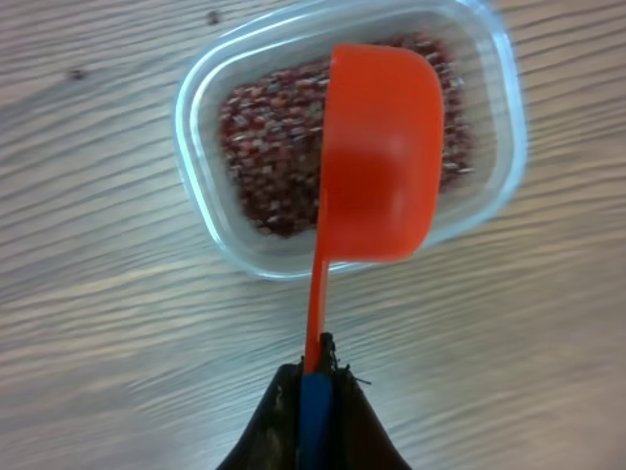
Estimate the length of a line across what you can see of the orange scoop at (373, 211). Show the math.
Actual size ≈ 2.8 cm
Opposite edges: (319, 207), (432, 216)
Size in pixels = √((432 − 319)² + (216 − 207)²) = 113 px
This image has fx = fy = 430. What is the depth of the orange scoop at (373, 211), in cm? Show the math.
Distance from the camera = focal length × actual size / size in pixels = 430 × 2.8 / 113 = 10.7 cm
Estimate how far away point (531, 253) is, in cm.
29.6
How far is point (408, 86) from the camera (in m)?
0.102
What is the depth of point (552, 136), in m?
0.279
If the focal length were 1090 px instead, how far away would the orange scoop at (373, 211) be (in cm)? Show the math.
Distance from the camera = focal length × actual size / size in pixels = 1090 × 2.8 / 113 = 27.0 cm
